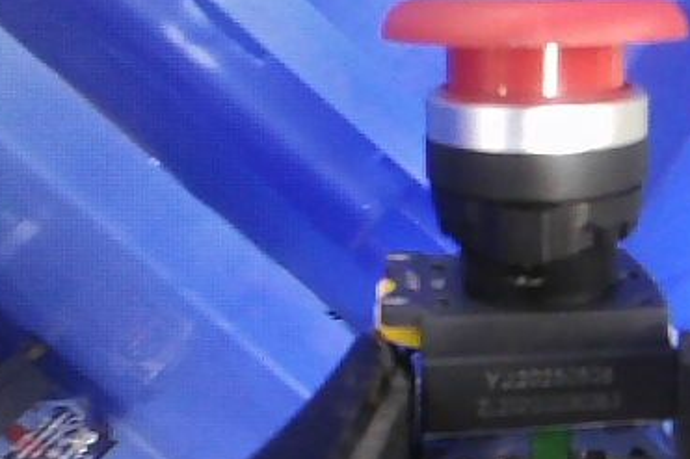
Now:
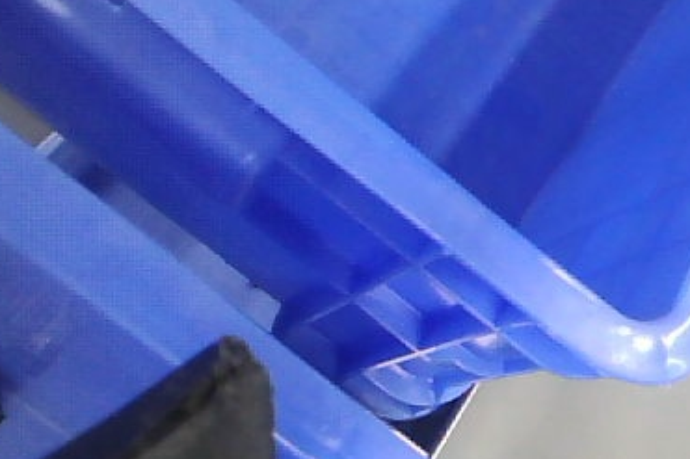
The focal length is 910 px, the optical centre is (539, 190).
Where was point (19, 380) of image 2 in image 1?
[126, 406]
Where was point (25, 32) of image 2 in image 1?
[171, 80]
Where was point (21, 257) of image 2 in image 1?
[173, 291]
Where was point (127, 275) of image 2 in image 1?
[267, 312]
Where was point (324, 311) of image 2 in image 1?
hidden
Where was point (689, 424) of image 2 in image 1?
out of view
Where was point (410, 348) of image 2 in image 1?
hidden
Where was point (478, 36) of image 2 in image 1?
hidden
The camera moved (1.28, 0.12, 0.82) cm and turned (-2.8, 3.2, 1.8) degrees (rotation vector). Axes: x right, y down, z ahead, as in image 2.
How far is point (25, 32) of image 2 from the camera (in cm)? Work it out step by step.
Match in image 1: (171, 80)
Lens distortion: small
With the camera's turn undone = (171, 80) rotated by (2.8, -3.2, -1.8) degrees = (103, 44)
Disparity in x = 103 - 25 = 78 px
Pixels from centre = 103 - 539 = -436 px
Depth = (focal length * move right - pixels from centre * move ahead) / disparity = (910 * 1.28 - (-436) * 0.82) / 78 = (1164.8 - (-357.52)) / 78 = 1522.32 / 78 = 19.5 cm
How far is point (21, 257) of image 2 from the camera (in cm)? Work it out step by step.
Match in image 1: (173, 291)
Lens distortion: small
With the camera's turn undone = (173, 291) rotated by (2.8, -3.2, -1.8) degrees = (117, 261)
Disparity in x = 117 - 21 = 96 px
Pixels from centre = 117 - 539 = -422 px
Depth = (focal length * move right - pixels from centre * move ahead) / disparity = (910 * 1.28 - (-422) * 0.82) / 96 = (1164.8 - (-346.04)) / 96 = 1510.84 / 96 = 15.7 cm
